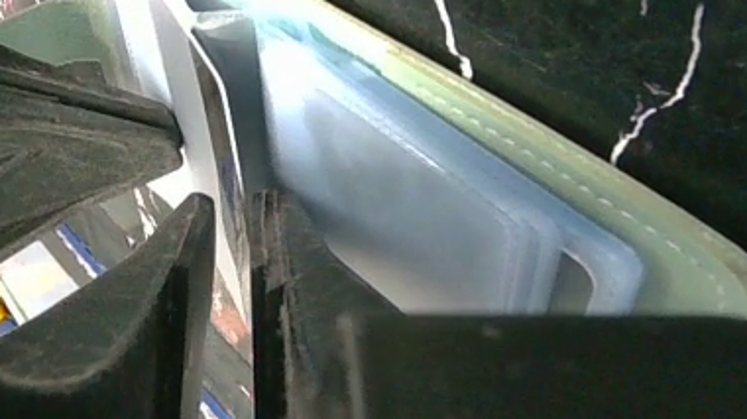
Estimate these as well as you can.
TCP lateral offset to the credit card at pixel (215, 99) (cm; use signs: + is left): +0.3
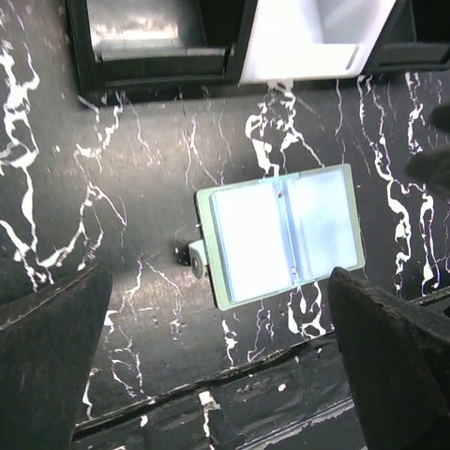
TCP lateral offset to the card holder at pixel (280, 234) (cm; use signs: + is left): -5.4
